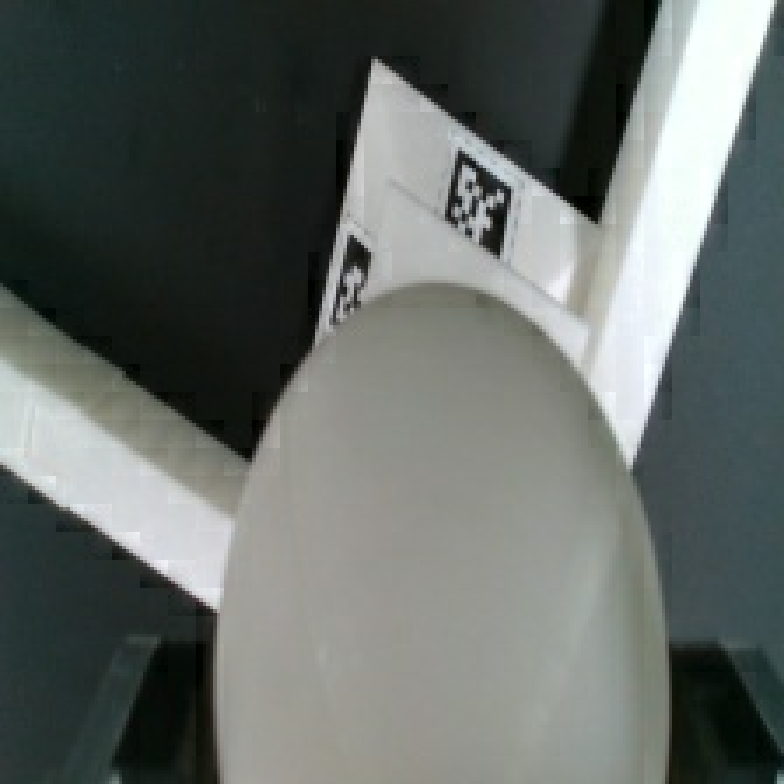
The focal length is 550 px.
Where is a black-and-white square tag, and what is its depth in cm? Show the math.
Location: (477, 201)
Endpoints: (450, 196), (508, 209)
Span in the image = √((508 - 450)² + (209 - 196)²) = 59 px
Real span ≈ 2.0 cm
Depth = focal length × real span / span in the image = 550 × 2.0 / 59 = 18.6 cm
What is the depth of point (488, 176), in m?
0.18
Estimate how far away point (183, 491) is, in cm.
18.5
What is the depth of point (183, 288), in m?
0.20
